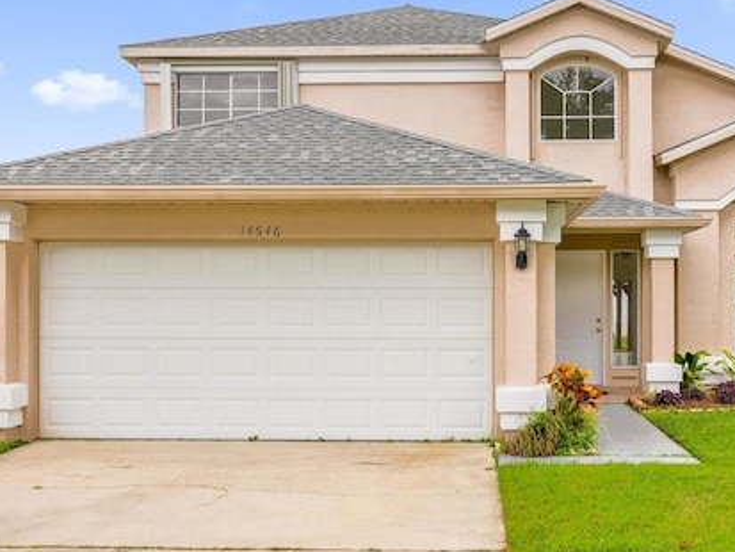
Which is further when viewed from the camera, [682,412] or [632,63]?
[632,63]

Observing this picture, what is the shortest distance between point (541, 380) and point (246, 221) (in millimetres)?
3832

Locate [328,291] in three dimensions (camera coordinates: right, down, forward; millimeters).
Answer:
(-447, 172, 10736)

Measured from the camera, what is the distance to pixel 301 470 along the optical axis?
915cm

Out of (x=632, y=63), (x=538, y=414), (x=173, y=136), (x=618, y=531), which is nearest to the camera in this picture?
(x=618, y=531)

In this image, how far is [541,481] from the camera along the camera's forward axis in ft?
26.8

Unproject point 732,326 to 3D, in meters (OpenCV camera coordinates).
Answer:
(6.27, 0.88, 15.43)

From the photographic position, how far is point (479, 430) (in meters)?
10.5

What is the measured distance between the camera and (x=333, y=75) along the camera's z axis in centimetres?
1676

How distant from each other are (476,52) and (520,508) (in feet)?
35.1

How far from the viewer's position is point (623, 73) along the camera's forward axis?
1576 cm

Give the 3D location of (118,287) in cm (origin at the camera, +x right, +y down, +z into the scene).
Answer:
(-289, 13, 1099)

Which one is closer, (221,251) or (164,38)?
(221,251)

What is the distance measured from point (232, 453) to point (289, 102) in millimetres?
8373

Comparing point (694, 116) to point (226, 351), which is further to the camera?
point (694, 116)

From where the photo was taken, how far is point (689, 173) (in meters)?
15.4

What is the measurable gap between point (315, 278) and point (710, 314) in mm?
7863

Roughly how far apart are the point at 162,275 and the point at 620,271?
819cm

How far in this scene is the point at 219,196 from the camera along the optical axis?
10.1 metres

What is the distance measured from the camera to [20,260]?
10943 millimetres

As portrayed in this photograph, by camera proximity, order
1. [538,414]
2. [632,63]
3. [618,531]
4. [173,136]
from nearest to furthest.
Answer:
[618,531]
[538,414]
[173,136]
[632,63]

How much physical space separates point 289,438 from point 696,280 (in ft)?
26.6

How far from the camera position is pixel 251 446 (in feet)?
34.5
